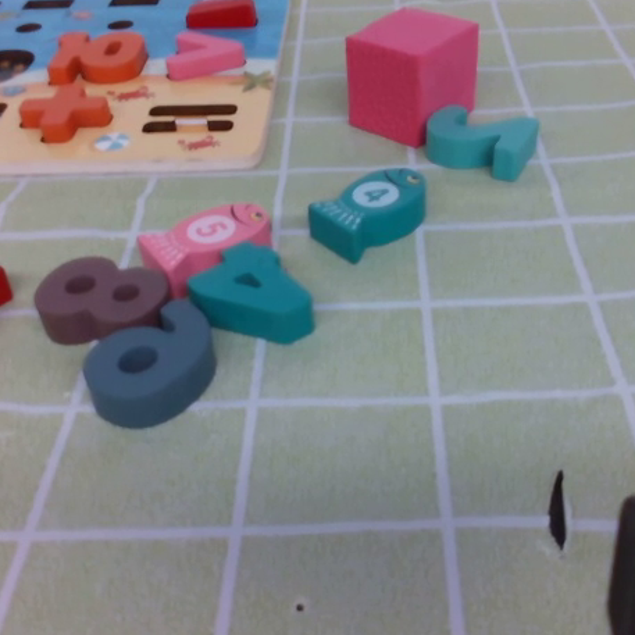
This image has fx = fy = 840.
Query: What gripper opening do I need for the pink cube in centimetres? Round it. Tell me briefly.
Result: Looks like 6cm.
